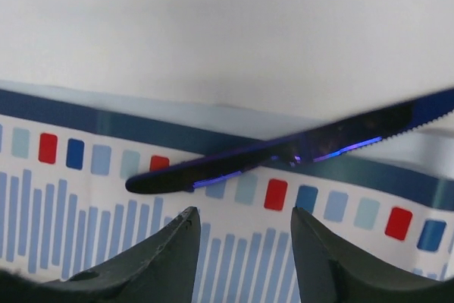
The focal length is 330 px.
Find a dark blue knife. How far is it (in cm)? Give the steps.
Position in the image: (291, 152)
Edges: (304, 130), (312, 161)
Apparent size = sqrt((312 - 304)**2 + (161 - 130)**2) = 32 px
True size ~ 1.9 cm
Distance from the camera = focal length * true size / apparent size = 330 * 1.9 / 32 = 19.6 cm
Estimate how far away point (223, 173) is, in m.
0.201
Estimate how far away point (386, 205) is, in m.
0.194
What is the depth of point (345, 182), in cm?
19.9
